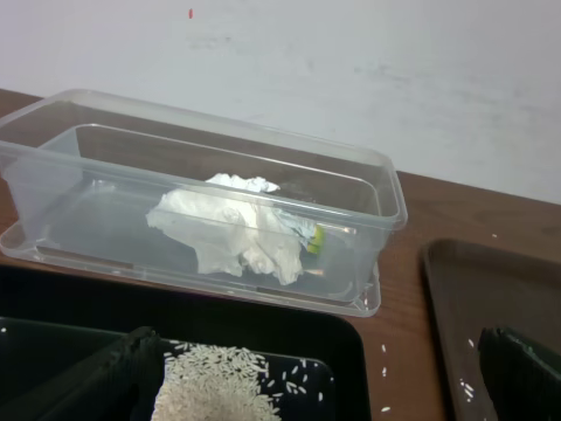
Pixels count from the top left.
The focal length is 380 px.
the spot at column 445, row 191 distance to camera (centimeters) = 58
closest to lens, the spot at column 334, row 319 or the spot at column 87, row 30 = spot at column 334, row 319
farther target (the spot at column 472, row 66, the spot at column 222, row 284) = spot at column 472, row 66
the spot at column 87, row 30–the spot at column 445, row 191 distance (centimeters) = 58
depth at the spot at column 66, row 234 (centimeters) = 34
